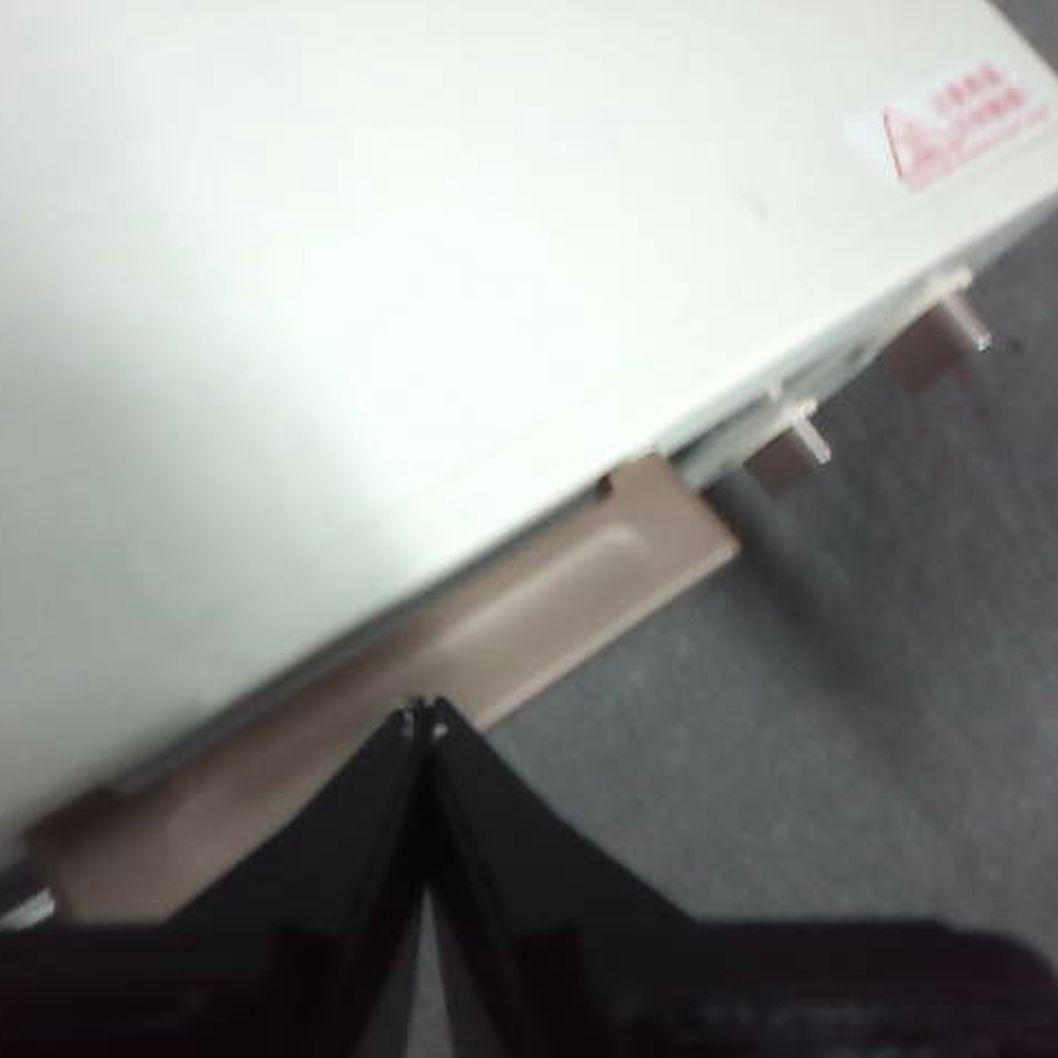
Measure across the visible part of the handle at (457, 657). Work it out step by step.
Actual size ≈ 13.4 cm
Edge pixels: (59, 905), (703, 505)
Apparent size = √((703 - 59)² + (905 - 505)²) = 758 px
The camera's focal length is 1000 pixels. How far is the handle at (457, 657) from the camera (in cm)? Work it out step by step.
Distance = focal length · actual size / apparent size = 1000 · 13.4 / 758 = 17.7 cm
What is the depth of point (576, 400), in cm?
18.8
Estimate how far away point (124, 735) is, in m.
0.156
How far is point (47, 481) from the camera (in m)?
0.164
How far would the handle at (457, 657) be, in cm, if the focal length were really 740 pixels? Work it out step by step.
Distance = focal length · actual size / apparent size = 740 · 13.4 / 758 = 13.1 cm
